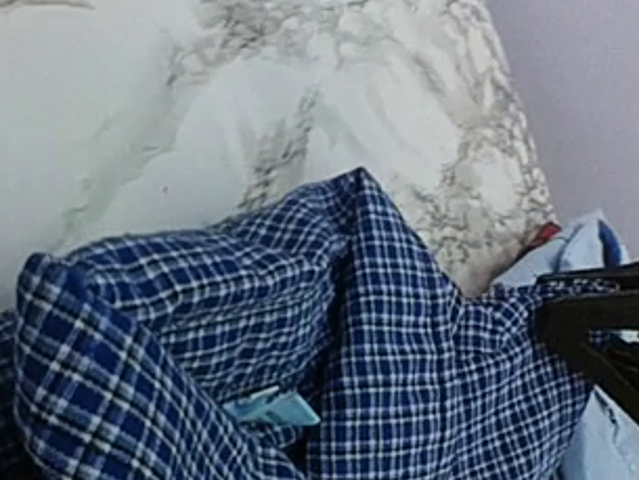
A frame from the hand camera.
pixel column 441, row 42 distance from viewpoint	0.492 m.
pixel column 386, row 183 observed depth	0.370 m.
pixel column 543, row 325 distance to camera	0.240 m.
